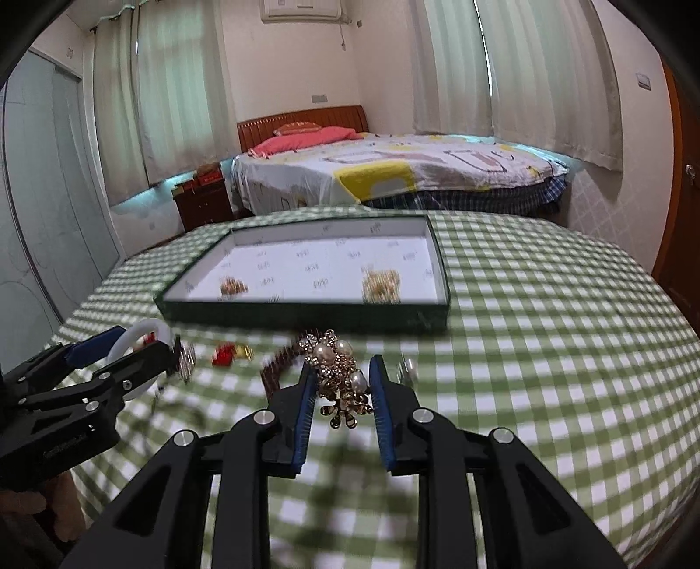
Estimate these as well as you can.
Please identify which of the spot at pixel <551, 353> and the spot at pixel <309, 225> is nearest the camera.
the spot at pixel <551, 353>
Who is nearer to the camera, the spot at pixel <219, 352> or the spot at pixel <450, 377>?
the spot at pixel <450, 377>
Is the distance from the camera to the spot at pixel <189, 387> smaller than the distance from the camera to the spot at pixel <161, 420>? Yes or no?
no
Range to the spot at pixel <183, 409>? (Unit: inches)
7.3 in
